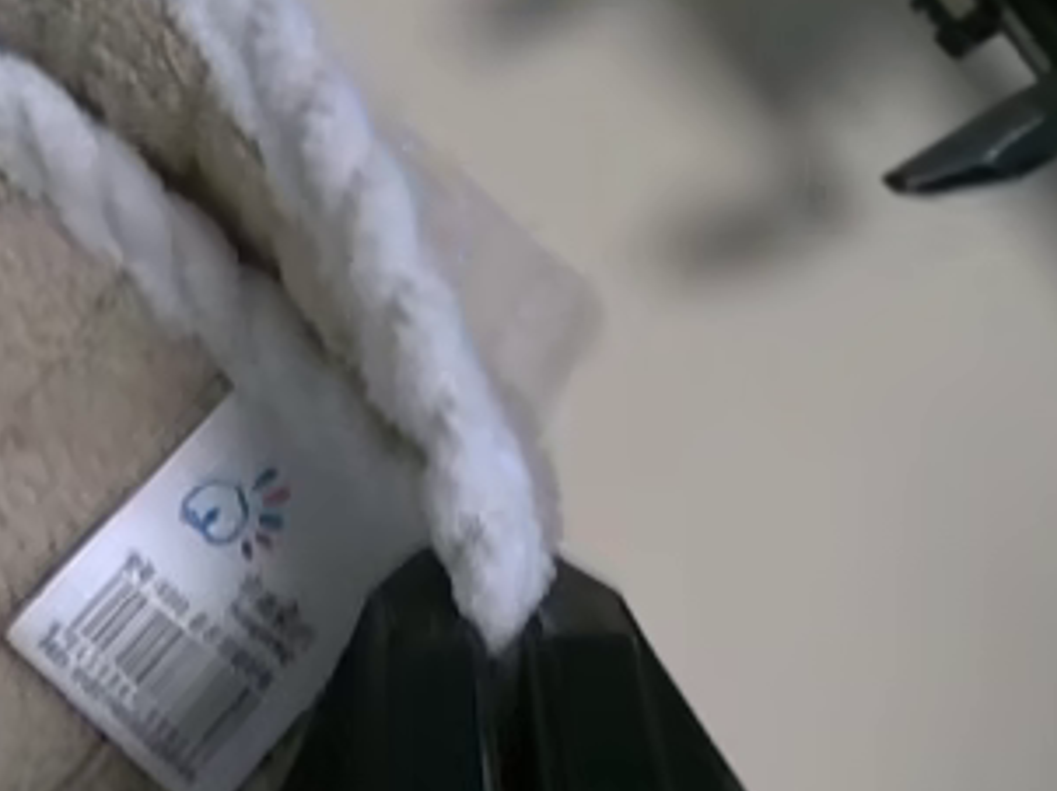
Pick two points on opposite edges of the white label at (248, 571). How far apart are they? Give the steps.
Actual span ≈ 3.1 cm
Edges: (103, 728), (334, 479)
Apparent span = √((334 - 103)² + (728 - 479)²) = 340 px
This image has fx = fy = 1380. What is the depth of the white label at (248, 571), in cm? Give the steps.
Depth = focal length · actual span / apparent span = 1380 · 3.1 / 340 = 12.6 cm
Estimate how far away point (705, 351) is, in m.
0.335
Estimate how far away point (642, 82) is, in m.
0.371
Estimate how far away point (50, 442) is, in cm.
13.0
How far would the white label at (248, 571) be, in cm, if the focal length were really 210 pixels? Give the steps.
Depth = focal length · actual span / apparent span = 210 · 3.1 / 340 = 1.9 cm
